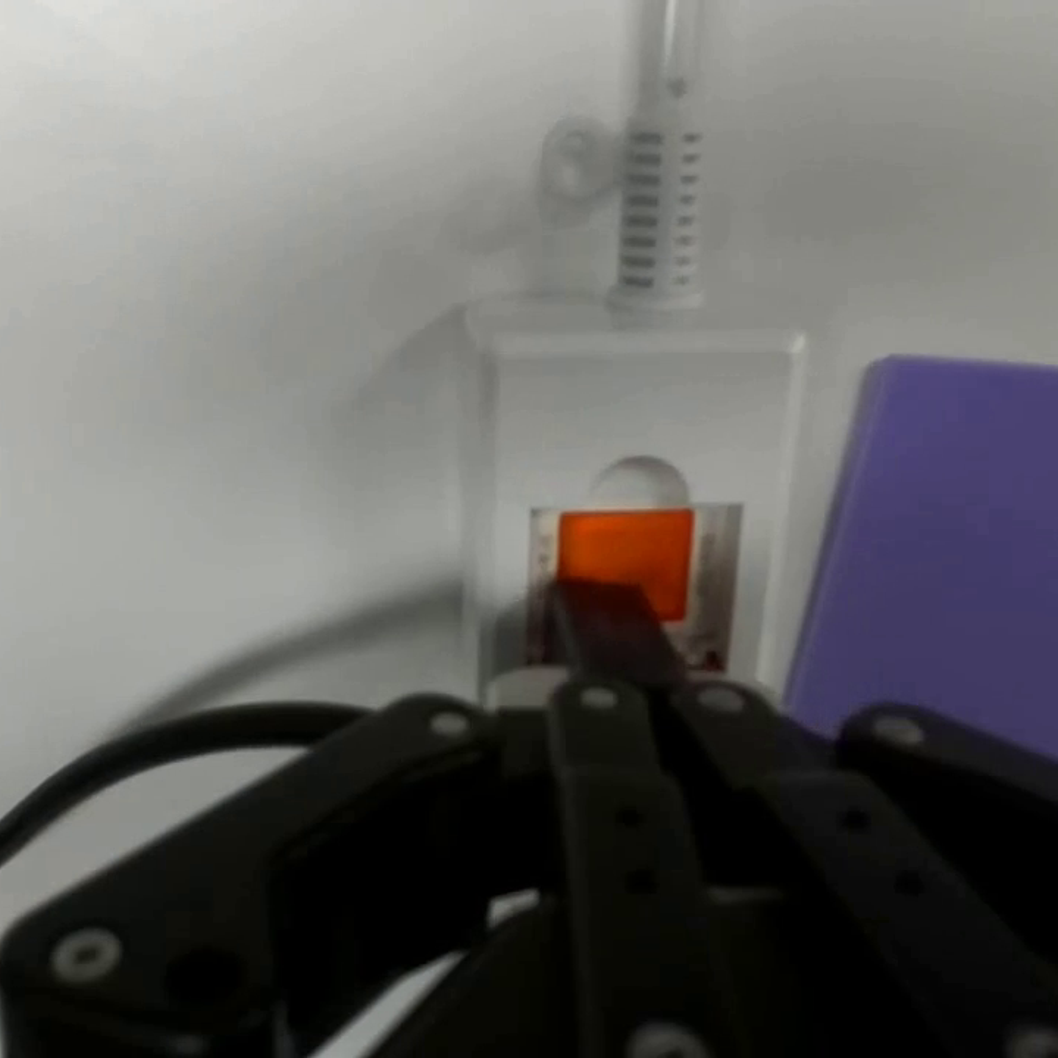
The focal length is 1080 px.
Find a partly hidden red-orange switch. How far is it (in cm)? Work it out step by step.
Location: (619, 545)
Edge pixels: (557, 565), (691, 565)
Size in pixels = 691 - 557 = 134 px
Real size ≈ 2.1 cm
Distance = focal length * real size / size in pixels = 1080 * 2.1 / 134 = 16.9 cm
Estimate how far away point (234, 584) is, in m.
0.213
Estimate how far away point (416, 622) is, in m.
0.217
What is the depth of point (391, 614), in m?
0.216
